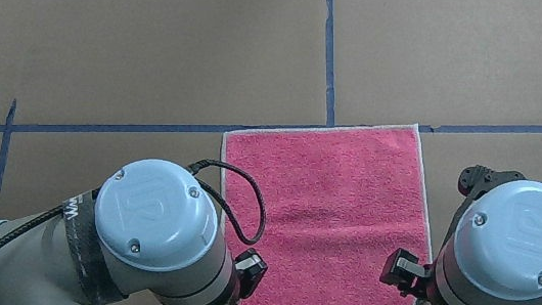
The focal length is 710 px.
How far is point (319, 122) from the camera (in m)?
0.899
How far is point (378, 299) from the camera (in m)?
0.817
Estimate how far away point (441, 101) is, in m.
0.910
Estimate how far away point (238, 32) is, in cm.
94.6
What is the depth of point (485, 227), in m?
0.457
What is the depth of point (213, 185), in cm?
86.9
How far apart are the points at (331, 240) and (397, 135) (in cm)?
16.0
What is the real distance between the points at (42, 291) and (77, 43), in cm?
54.4
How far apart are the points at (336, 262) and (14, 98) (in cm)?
46.1
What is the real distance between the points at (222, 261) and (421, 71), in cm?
45.9
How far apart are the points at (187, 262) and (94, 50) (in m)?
0.536
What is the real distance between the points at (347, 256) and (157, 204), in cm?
37.6
